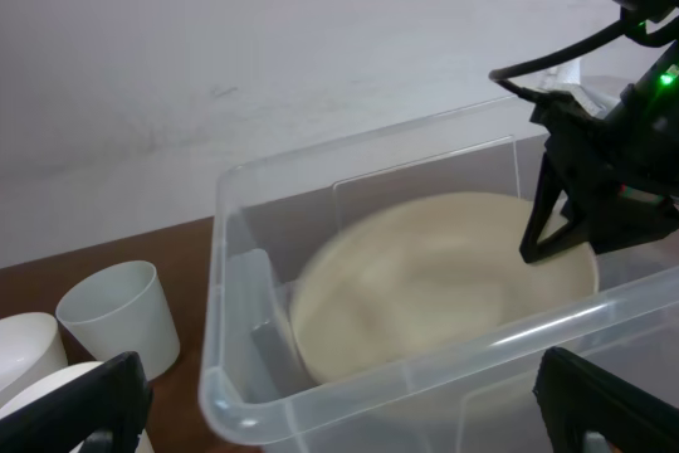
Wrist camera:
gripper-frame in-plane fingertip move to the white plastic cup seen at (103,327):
0.177 m to the left and 0.123 m down
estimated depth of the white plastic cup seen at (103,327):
0.294 m
